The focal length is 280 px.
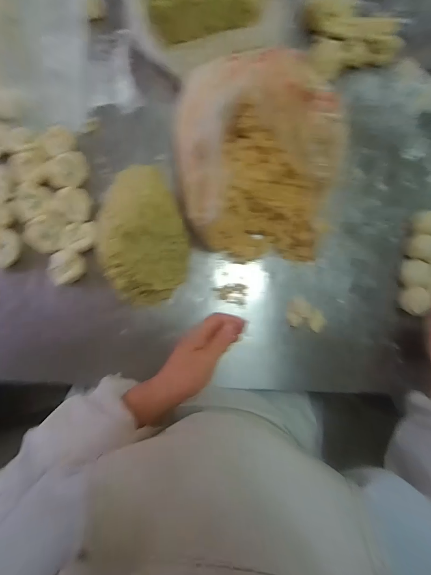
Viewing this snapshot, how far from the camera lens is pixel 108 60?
0.47 meters

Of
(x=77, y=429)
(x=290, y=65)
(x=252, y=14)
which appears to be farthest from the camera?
(x=252, y=14)

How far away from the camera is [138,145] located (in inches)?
19.08

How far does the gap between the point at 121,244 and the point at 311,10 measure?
53.5 cm

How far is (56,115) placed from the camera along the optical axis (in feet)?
1.51

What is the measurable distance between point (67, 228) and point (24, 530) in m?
0.37

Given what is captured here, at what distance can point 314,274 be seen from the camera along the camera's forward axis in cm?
46.7

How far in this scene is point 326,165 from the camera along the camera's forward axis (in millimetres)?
395

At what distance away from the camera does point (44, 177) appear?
428 mm

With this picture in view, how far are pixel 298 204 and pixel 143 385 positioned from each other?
1.086 feet

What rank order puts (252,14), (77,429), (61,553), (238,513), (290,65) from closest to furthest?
(61,553), (238,513), (77,429), (290,65), (252,14)

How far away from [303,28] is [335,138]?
0.939 ft

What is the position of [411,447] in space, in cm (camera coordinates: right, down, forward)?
(25.8, 21.0, 36.5)

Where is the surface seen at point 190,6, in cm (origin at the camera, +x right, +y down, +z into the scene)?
(-3.8, -42.6, 42.0)

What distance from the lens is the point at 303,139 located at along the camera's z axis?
1.233ft

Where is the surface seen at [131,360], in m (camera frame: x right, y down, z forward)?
(-0.163, 0.142, 0.540)

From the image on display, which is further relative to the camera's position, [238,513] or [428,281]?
[428,281]

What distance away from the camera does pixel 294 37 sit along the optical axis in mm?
505

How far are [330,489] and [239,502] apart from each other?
0.08m

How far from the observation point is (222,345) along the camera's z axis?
332mm

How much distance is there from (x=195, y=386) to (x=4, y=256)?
342mm

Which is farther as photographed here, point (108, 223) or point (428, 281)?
point (428, 281)

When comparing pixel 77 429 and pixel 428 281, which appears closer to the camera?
pixel 77 429
